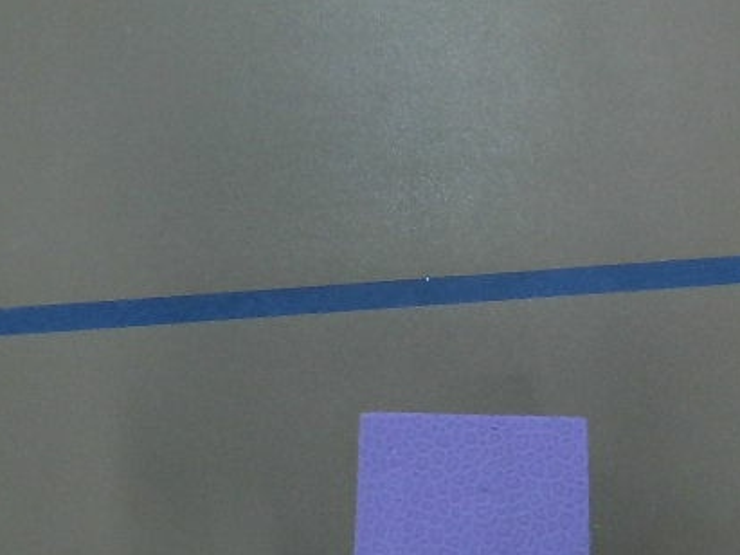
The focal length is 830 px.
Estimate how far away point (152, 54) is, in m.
0.323
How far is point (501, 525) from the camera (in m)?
0.226
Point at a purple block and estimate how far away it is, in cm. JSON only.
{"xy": [472, 548], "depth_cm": 22.6}
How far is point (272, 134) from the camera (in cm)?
31.6
